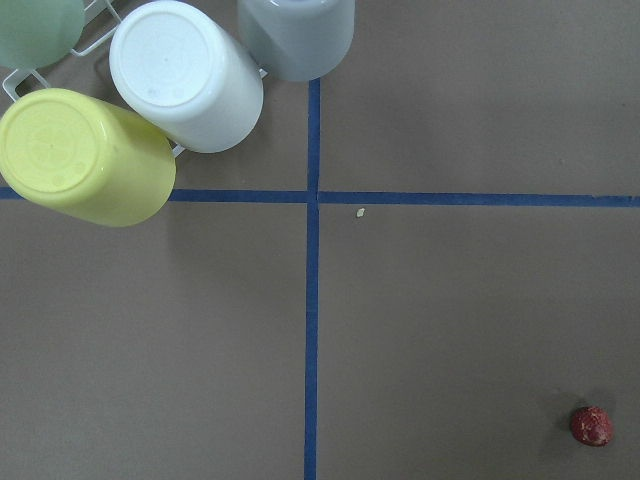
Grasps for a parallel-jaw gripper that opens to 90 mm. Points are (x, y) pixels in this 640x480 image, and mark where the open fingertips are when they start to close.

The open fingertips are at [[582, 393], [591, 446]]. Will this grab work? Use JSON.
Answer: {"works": true}

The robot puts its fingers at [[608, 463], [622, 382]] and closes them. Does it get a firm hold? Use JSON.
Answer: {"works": false, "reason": "misses"}

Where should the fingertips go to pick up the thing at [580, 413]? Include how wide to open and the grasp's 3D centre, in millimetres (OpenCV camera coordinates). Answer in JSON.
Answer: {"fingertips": [[565, 447], [600, 394]], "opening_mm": 52, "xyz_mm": [215, 146, 378]}

